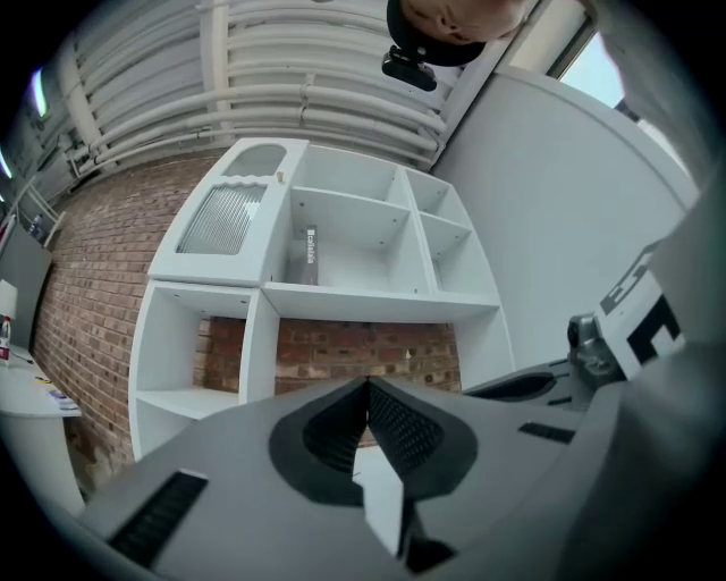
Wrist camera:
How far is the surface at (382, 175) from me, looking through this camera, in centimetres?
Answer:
69.1 cm
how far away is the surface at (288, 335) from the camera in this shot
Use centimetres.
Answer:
56.3 cm
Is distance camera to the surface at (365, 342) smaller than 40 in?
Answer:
yep
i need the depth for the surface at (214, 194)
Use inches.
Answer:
13.9 in
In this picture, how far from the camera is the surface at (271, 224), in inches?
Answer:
13.7 in
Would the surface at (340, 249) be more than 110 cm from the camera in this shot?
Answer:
nope
